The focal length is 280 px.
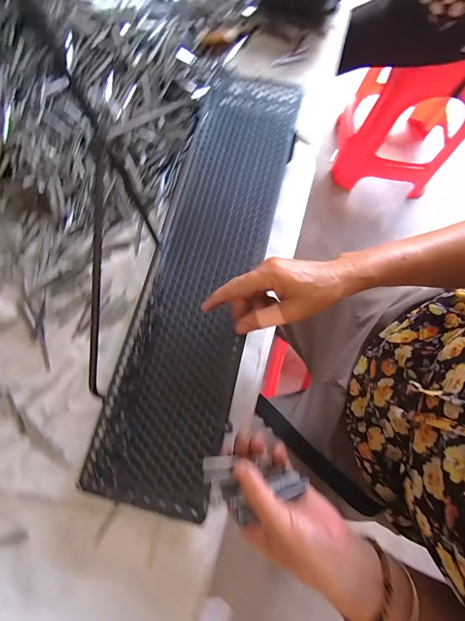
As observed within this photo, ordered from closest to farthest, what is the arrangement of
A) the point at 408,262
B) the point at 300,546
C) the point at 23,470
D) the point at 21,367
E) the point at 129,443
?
the point at 300,546 < the point at 408,262 < the point at 129,443 < the point at 23,470 < the point at 21,367

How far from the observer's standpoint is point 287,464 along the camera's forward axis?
0.904 ft

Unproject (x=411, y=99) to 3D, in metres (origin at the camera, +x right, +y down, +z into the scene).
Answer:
(0.544, -0.640, 0.855)

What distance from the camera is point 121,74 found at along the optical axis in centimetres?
49.1

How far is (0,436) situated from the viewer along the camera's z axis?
0.370 meters

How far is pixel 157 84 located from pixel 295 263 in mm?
443

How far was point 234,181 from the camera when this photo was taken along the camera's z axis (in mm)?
404

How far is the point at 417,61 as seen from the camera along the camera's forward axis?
2.400 ft

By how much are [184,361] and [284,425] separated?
0.208m

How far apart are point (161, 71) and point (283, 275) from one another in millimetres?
468

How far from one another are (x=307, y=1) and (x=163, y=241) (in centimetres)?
55.4

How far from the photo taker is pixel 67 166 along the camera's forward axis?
44.0cm

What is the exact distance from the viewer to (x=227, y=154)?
413 millimetres

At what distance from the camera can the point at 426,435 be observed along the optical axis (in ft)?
0.832

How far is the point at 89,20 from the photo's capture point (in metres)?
0.484

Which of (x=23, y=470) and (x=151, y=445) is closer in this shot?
(x=151, y=445)

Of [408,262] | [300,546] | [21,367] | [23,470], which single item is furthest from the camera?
[21,367]

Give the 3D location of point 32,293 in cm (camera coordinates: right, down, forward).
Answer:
(-30.1, -2.6, 42.4)

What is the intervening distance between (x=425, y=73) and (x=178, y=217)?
0.905m

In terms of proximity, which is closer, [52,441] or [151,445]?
[151,445]

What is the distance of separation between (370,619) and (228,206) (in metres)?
0.438

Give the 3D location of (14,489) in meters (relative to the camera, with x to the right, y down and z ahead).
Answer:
(-0.270, 0.221, 0.348)

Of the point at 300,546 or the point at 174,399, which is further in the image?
the point at 174,399
